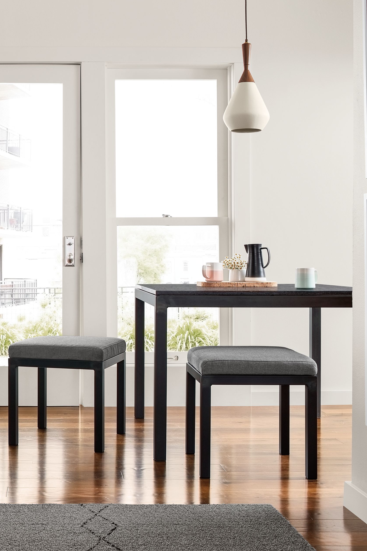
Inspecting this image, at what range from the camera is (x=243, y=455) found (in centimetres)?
268

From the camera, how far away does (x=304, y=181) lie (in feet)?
12.3

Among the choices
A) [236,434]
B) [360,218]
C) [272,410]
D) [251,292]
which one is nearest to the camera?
[360,218]

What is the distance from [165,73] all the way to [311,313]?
1.83m

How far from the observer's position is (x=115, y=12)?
3.67 metres

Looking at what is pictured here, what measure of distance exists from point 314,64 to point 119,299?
79.7 inches

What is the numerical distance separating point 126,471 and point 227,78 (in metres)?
2.58

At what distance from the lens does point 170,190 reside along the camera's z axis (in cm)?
382

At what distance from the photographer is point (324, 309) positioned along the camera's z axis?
3.80 m

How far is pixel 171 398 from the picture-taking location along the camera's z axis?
3.75 m

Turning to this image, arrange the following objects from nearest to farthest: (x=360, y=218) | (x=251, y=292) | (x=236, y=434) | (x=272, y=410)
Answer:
(x=360, y=218) → (x=251, y=292) → (x=236, y=434) → (x=272, y=410)

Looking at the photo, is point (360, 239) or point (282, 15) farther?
point (282, 15)

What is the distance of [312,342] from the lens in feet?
11.2

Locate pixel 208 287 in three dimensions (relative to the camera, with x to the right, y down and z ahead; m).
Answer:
(0.12, 0.06, 2.81)

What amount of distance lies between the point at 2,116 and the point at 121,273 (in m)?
1.29

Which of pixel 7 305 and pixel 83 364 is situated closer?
pixel 83 364

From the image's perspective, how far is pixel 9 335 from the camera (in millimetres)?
3768

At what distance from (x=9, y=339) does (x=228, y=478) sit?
6.47 ft

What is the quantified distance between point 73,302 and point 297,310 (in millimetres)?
1467

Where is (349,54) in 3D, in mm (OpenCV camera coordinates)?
(1102, -1470, 3752)

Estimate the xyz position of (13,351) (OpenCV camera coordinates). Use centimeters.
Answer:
(-84, 37, 285)

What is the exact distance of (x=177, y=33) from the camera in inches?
145

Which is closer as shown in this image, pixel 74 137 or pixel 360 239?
pixel 360 239
